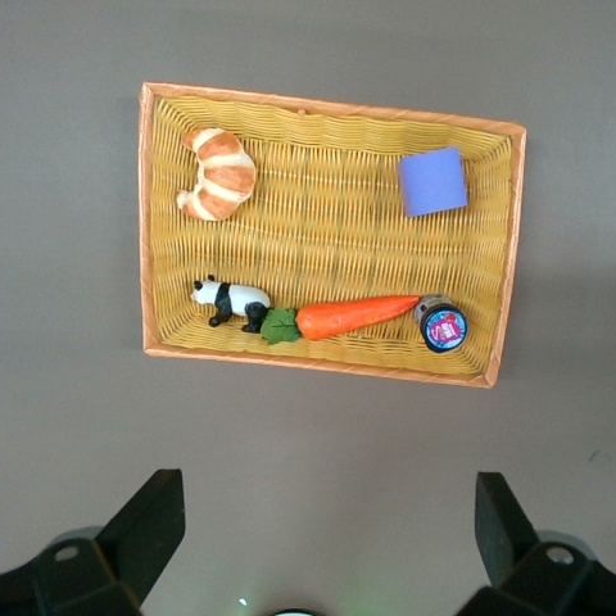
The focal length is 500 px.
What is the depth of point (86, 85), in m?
0.552
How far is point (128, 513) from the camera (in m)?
0.122
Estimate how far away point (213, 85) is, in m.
0.555
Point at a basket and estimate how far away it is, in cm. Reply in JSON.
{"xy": [321, 234], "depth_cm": 58.2}
